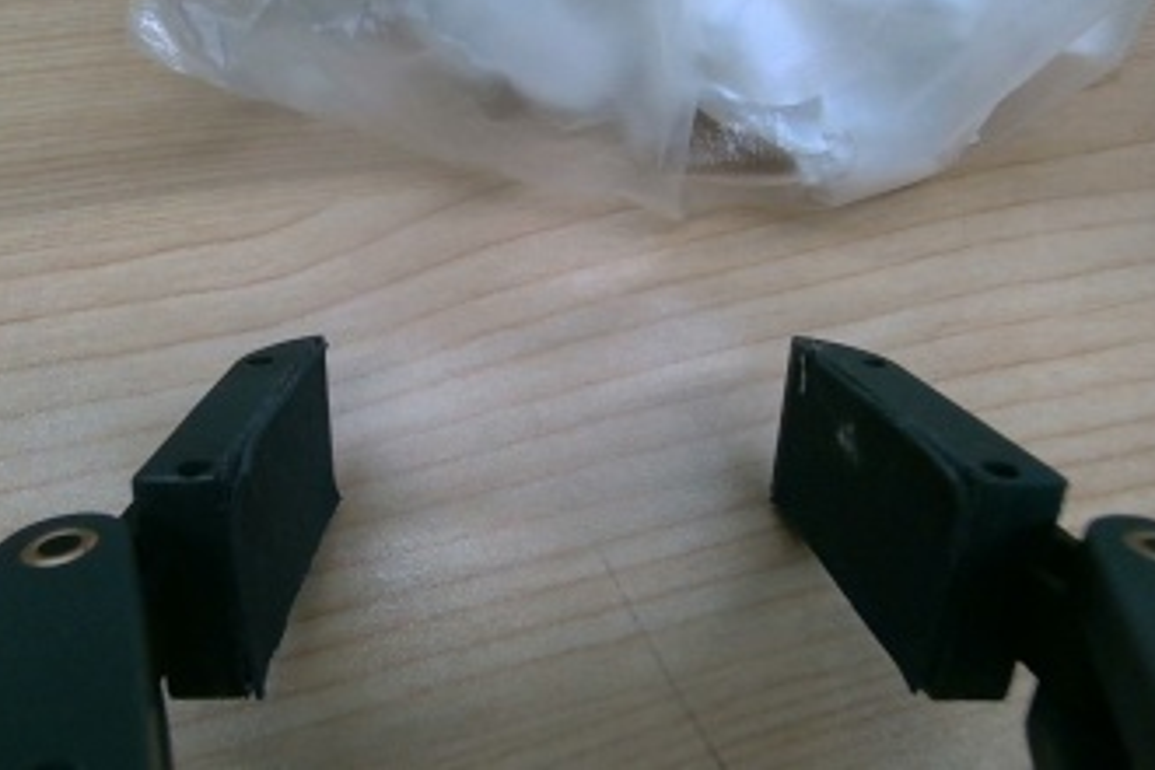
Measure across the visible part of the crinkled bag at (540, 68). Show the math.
True size ≈ 15.0 cm
Endpoints: (173, 68), (1111, 68)
Apparent size = 1111 - 173 = 938 px
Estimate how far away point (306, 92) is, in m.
0.13
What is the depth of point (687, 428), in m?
0.11
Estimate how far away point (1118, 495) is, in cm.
10.8
